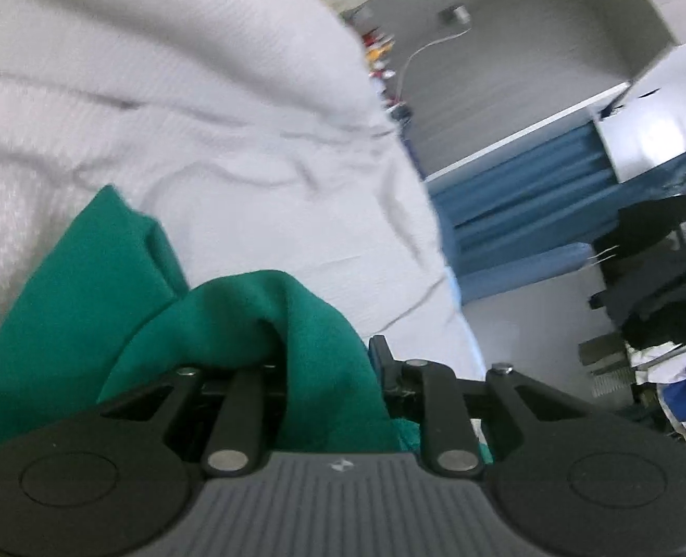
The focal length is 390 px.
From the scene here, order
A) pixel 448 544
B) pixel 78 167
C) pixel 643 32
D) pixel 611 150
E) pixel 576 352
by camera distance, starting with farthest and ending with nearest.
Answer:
pixel 576 352, pixel 611 150, pixel 643 32, pixel 78 167, pixel 448 544

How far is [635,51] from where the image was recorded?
753 millimetres

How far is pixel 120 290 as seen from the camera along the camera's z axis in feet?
0.346

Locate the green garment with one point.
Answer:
[84, 302]

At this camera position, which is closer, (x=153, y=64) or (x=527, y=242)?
(x=153, y=64)

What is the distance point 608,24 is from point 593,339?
164.8 cm

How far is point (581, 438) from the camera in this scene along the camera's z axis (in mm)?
60

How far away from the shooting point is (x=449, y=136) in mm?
1184

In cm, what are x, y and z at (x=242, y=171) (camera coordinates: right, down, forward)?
(-8.0, -8.4, 29.3)

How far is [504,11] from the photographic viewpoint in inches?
38.54

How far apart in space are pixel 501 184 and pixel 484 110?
86.2 centimetres

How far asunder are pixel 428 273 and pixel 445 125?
82.4 cm

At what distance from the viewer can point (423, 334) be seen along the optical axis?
486 mm

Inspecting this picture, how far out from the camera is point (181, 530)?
4.4cm

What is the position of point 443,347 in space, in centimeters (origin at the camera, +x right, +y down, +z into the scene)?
(13.9, 9.7, 52.4)

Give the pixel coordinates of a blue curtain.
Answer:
(526,198)

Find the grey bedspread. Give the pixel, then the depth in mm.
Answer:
(110, 99), 181 mm

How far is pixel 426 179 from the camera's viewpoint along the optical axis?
4.136ft

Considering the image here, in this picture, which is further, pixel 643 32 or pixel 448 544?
pixel 643 32

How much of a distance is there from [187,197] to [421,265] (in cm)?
37.3
